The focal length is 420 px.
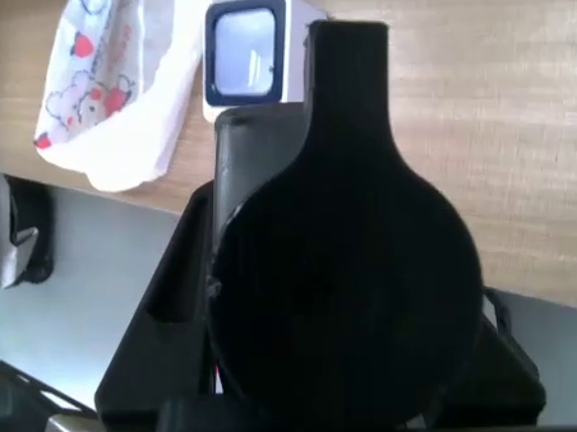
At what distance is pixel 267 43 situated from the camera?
335mm

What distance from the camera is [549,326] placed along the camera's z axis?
3.068 ft

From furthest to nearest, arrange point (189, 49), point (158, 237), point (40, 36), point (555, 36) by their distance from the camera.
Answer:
1. point (158, 237)
2. point (40, 36)
3. point (189, 49)
4. point (555, 36)

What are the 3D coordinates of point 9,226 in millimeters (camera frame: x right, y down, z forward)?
(-1237, 45, 1730)

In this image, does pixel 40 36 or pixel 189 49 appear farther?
pixel 40 36

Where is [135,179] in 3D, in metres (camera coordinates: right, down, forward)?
(-0.175, -0.042, 0.461)

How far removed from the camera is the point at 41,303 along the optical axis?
6.274 feet

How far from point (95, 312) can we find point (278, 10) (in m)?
1.699

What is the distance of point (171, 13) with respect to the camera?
46.7 cm

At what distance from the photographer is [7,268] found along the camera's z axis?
5.717ft

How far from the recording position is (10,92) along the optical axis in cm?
67.0

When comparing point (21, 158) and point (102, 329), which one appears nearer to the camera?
point (21, 158)

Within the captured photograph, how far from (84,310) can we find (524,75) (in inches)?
72.79

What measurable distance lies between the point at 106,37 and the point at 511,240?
49.2 cm

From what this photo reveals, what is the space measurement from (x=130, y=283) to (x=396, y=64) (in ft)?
4.879

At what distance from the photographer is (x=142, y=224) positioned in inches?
61.69

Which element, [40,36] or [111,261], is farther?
[111,261]

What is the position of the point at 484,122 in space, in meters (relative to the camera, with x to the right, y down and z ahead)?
(0.141, -0.068, 0.315)

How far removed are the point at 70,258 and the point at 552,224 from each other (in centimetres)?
191.0

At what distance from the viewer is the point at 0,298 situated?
6.954 feet

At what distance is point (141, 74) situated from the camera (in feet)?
1.641

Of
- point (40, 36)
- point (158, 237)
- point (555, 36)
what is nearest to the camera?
point (555, 36)

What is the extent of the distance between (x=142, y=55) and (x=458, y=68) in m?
0.363
